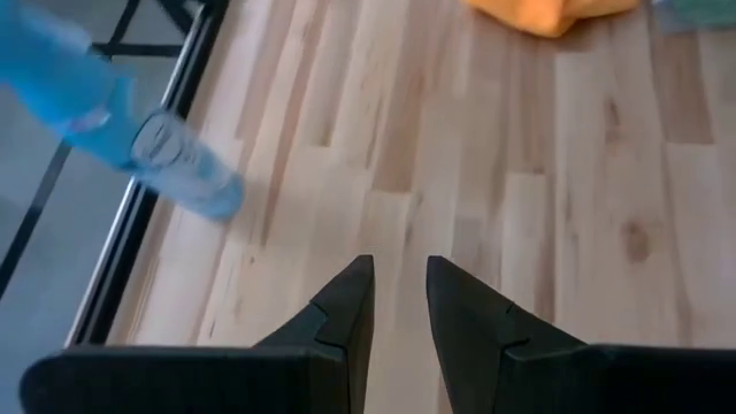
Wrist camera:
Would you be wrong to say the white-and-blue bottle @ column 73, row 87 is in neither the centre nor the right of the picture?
no
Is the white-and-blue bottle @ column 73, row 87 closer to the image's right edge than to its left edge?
no
